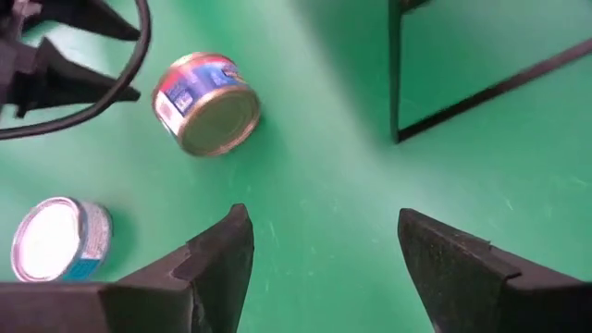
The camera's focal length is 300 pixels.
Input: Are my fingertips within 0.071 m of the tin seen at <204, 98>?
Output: no
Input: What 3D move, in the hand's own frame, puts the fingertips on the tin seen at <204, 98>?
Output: 0.085 m to the left, then 0.025 m up, then 0.139 m forward
